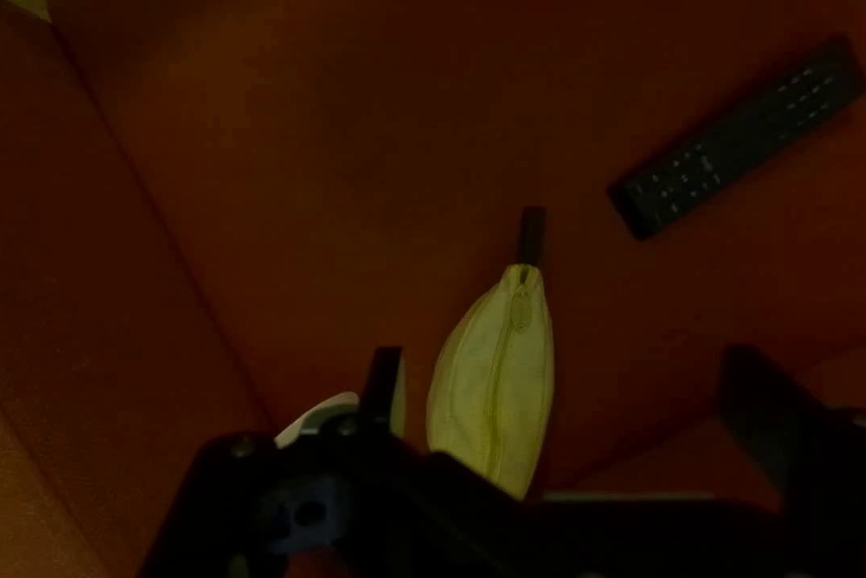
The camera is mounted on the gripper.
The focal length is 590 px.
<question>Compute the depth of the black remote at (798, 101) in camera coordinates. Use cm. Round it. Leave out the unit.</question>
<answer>40</answer>
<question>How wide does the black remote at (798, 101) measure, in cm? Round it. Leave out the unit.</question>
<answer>4</answer>
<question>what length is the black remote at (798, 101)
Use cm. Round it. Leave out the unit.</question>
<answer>18</answer>
